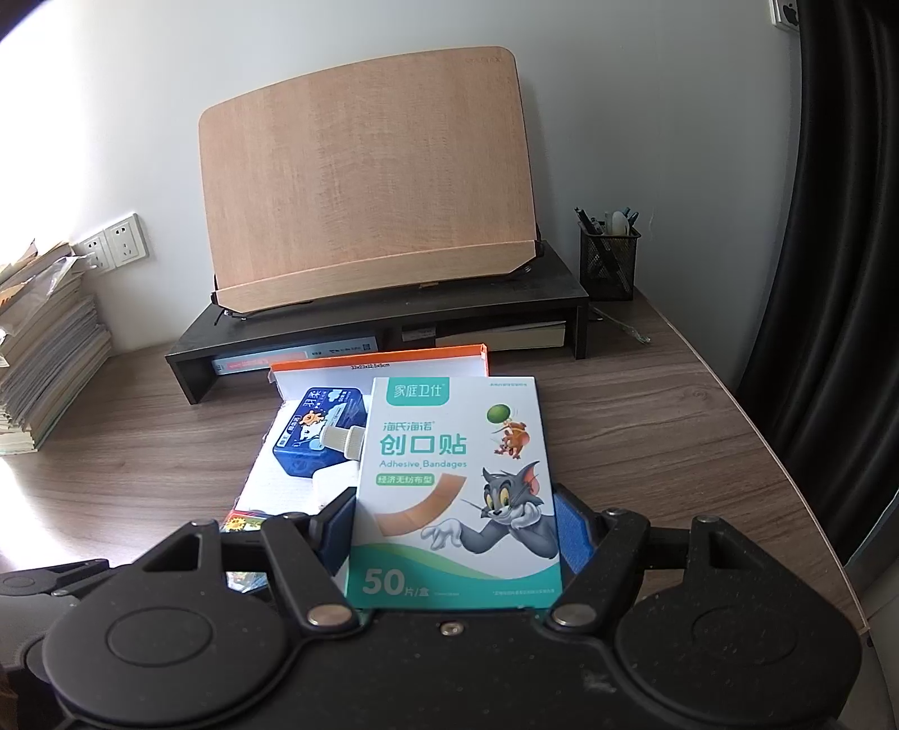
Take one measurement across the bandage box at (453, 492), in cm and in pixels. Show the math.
Physical size: about 6.1 cm
Endpoints: (357, 492), (551, 494)
Size in the image = sqrt((551 - 357)^2 + (494 - 492)^2) = 194 px
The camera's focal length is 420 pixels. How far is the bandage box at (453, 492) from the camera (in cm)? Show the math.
Distance = focal length * physical size / size in the image = 420 * 6.1 / 194 = 13.2 cm
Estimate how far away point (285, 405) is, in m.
0.434
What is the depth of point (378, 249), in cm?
43.9
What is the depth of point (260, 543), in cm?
8.4
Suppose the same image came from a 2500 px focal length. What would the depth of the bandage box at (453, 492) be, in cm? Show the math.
Distance = focal length * physical size / size in the image = 2500 * 6.1 / 194 = 78.6 cm
